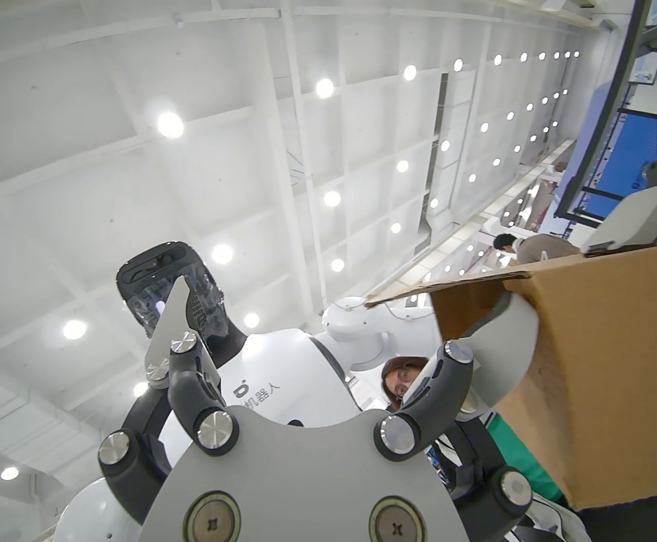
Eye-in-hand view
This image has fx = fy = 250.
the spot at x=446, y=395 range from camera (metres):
0.064
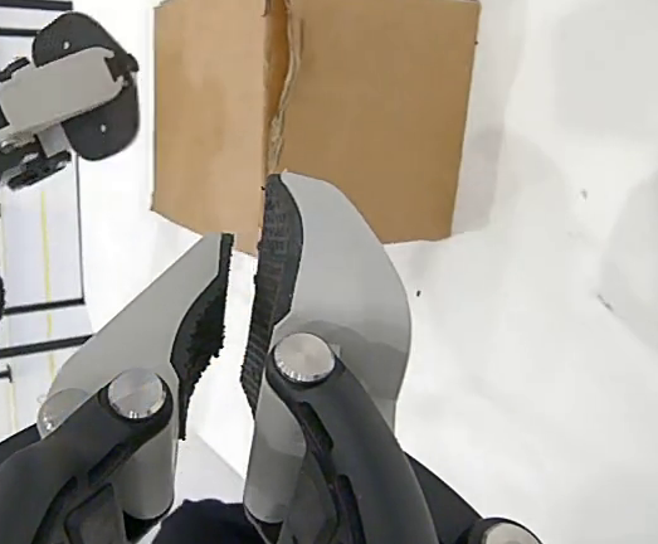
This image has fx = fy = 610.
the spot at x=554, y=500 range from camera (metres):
0.211
